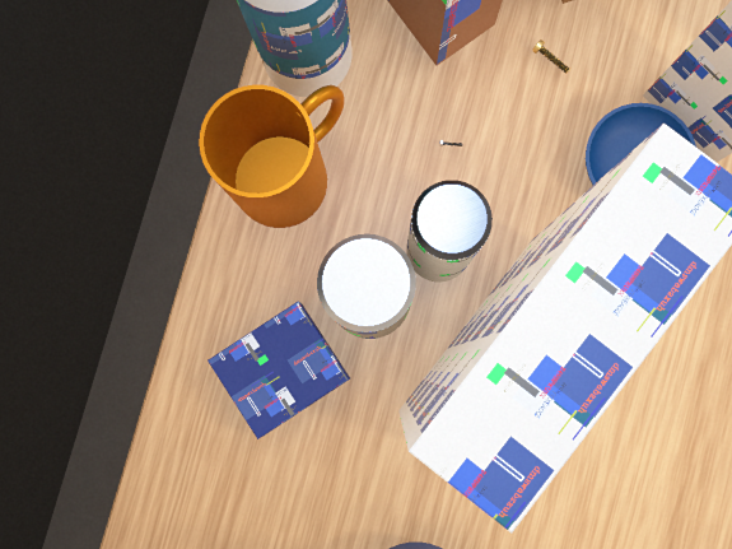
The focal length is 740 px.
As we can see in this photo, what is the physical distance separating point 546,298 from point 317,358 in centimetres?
29.6

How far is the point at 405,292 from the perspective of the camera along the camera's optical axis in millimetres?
491

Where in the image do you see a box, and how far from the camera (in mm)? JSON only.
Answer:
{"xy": [279, 370], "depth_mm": 581}

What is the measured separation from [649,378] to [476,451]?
1.134ft

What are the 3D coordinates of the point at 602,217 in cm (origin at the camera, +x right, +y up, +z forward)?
(10.1, 2.4, 31.8)

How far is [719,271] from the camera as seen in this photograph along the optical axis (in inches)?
23.91

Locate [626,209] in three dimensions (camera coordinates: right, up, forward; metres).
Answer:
(0.112, 0.028, 0.318)

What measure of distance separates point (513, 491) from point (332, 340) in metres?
0.320

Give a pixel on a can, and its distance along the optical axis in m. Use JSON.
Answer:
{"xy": [367, 285], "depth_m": 0.492}

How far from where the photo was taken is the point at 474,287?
612 millimetres

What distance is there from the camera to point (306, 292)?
616mm

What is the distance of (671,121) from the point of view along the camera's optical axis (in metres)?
0.604

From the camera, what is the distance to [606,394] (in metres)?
0.308

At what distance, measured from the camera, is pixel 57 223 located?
1.125 metres

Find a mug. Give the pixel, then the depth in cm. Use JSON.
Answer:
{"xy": [270, 150], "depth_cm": 62.7}

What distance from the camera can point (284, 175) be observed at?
624mm

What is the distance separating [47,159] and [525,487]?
3.069 feet
